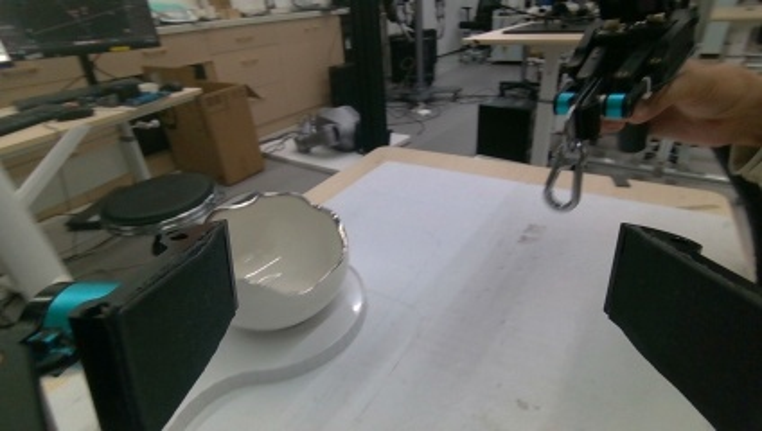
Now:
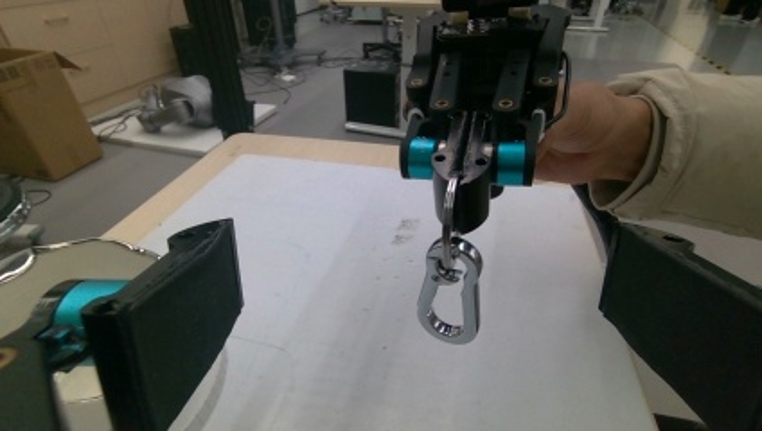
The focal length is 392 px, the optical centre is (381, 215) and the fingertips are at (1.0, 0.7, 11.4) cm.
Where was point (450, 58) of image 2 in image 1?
[599, 49]
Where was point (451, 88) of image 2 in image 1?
[593, 66]
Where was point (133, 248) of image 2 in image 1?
[314, 203]
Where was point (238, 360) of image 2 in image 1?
[375, 308]
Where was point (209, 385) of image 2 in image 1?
[353, 318]
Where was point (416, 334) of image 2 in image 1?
[534, 317]
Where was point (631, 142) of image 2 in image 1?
out of view
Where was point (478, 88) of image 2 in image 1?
[612, 66]
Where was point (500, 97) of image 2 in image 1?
[621, 70]
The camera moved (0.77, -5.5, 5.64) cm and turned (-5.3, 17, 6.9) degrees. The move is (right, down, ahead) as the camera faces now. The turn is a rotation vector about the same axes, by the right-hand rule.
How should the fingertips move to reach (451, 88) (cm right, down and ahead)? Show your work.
In image 1: (593, 66)
Lens distortion: small
Corrected for the turn = (593, 66) rotated by (5.3, -17, -6.9) degrees = (446, 24)
Parallax in y = 24 - 88 = -64 px
Pixels from centre = 24 - 215 = -191 px
Depth = (focal length · move down - pixels from centre · move ahead) / parallax = (392 · (-5.5) - (-191) · 5.64) / (-64) = (-2156 - (-1077.24)) / (-64) = -1078.76 / (-64) = 16.9 cm
Right of the camera = (x - centre x) · depth / focal length = (451 - 381) · 16.9 / 392 = 3.0 cm
Down from the camera = (y - centre y) · depth / focal length = (88 - 215) · 16.9 / 392 = -5.5 cm
Offset = (right, down, depth) - fingertips = (3.0, -5.5, 16.9) - (1.0, 0.7, 11.4) = (2.0, -6.2, 5.5) cm
Would the fingertips close on that exact spot? no
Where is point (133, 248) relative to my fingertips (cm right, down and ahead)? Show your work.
In image 1: (314, 203)
Lens distortion: small
Corrected for the turn = (314, 203) rotated by (5.3, -17, -6.9) degrees = (180, 180)
Parallax in y = 180 - 248 = -68 px
Pixels from centre = 180 - 215 = -35 px
Depth = (focal length · move down - pixels from centre · move ahead) / parallax = (392 · (-5.5) - (-35) · 5.64) / (-68) = (-2156 - (-197.4)) / (-68) = -1958.6 / (-68) = 28.8 cm
Right of the camera ≈ -18.4 cm
Down from the camera ≈ 2.5 cm
Offset = (right, down, depth) - fingertips = (-18.4, 2.5, 28.8) - (1.0, 0.7, 11.4) = (-19.4, 1.8, 17.4) cm
Would the fingertips close on that exact spot? no
